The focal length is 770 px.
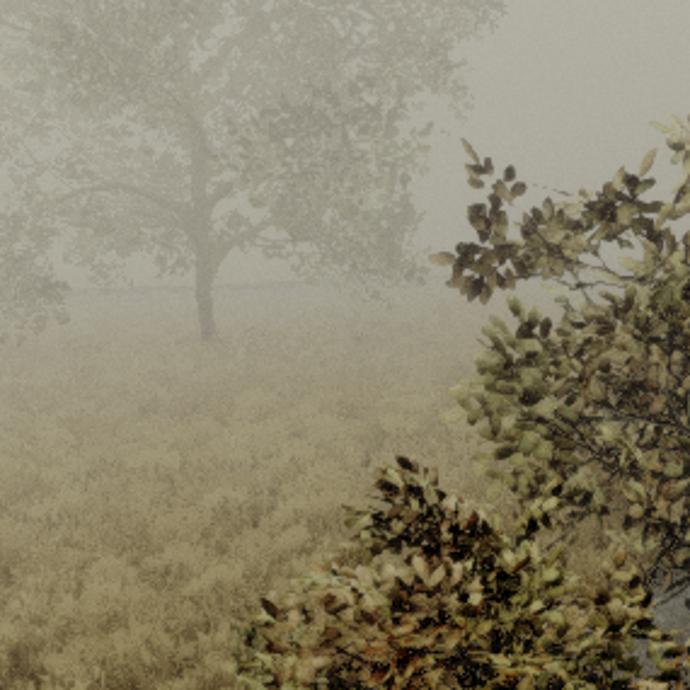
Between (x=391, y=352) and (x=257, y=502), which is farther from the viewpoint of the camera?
(x=391, y=352)

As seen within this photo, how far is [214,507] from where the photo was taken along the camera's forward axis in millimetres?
8782

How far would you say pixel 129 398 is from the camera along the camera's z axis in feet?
47.1

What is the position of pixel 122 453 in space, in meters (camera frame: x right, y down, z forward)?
(-2.86, 1.55, 11.07)

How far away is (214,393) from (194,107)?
33.4 feet

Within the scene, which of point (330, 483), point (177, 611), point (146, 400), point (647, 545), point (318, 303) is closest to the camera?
point (177, 611)

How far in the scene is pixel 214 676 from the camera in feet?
18.1

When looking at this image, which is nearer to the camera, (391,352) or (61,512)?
(61,512)

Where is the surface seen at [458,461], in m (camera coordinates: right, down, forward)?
(1.51, 1.55, 10.14)

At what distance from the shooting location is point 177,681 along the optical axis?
5.41m

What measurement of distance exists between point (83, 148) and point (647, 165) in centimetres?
2049

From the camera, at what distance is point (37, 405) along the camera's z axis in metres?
15.0

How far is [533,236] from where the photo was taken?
548 cm

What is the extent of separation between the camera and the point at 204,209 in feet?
69.8

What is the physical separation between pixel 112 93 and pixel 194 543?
12.3 m

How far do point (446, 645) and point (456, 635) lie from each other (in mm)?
43

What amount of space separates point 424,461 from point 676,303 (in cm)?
627

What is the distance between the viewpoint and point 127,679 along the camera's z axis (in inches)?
217

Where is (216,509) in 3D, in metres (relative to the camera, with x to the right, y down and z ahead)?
(-1.36, 1.86, 8.80)

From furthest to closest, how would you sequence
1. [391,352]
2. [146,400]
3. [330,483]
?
[391,352] > [146,400] > [330,483]

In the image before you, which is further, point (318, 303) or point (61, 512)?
point (318, 303)

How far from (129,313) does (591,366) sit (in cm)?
2655

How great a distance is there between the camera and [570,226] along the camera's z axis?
203 inches
